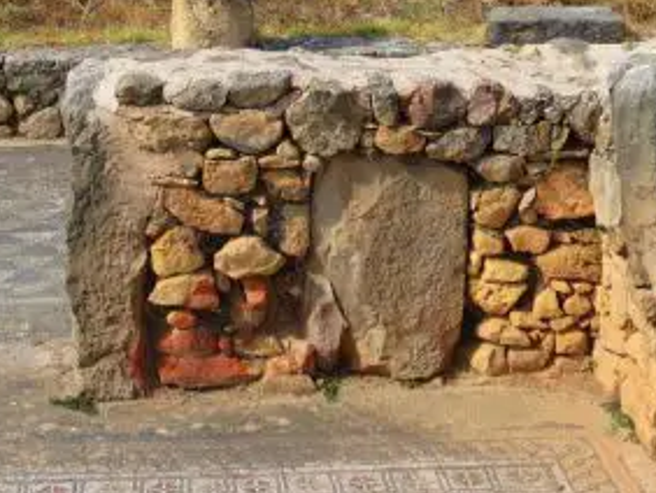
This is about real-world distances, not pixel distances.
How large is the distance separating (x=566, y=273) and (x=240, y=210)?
129 cm

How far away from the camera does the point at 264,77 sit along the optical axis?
5.40m

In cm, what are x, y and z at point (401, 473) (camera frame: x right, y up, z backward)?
(25, -78, -515)

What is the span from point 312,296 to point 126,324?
0.72 meters

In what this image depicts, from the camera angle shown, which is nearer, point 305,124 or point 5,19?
point 305,124

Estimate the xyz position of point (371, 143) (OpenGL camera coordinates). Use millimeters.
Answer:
(160, 388, -5488)

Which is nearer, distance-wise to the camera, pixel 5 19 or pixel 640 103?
pixel 640 103

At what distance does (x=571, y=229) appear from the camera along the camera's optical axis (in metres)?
5.72

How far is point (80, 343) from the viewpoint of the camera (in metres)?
5.57

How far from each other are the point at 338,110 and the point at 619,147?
102 centimetres

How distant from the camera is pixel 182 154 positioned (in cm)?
544

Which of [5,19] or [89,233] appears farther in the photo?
[5,19]

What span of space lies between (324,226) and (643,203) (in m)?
1.19

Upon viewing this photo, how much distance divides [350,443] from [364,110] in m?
1.22

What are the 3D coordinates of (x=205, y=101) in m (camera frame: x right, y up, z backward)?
(-0.45, 0.53, -5.37)

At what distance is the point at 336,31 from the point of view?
11.0 meters

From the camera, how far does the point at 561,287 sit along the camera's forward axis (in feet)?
19.0

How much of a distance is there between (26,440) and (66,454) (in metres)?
0.19

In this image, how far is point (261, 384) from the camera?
573 cm

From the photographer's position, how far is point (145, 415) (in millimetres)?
5548

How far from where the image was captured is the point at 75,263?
5.49m
